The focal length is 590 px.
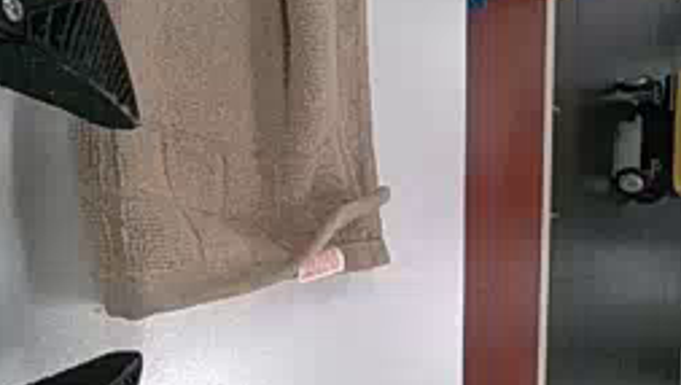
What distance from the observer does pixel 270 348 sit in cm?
28.3

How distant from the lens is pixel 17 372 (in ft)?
0.649

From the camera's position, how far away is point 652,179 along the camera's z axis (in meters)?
3.500

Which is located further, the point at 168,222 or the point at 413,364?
the point at 413,364

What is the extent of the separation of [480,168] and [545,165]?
698 mm

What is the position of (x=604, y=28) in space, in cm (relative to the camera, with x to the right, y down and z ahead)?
(159.6, -99.0, 355.9)

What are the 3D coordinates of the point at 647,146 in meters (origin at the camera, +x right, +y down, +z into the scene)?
(1.902, -0.283, 3.586)

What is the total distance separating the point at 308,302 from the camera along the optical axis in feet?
1.001

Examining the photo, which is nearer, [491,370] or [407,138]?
[407,138]

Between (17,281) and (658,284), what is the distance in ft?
17.706

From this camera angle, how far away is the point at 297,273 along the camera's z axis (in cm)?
26.8

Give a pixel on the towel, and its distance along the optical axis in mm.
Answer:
[205,200], 245 mm

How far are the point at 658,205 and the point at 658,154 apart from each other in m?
1.466

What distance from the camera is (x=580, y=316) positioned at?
319.2 centimetres

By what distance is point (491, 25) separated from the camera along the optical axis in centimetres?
232.2

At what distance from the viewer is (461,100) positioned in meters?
0.426

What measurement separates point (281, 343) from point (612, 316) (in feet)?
12.794

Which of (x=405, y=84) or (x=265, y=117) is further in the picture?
(x=405, y=84)
